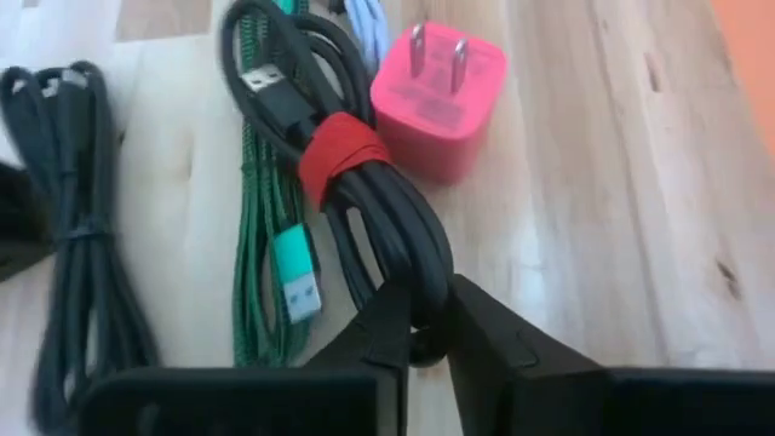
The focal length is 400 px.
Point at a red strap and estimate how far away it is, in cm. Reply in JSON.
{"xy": [342, 148], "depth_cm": 10.9}
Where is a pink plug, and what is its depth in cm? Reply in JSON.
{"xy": [442, 93], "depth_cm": 11.3}
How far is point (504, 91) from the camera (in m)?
0.15
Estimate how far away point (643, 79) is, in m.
0.15
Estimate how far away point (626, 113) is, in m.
0.15
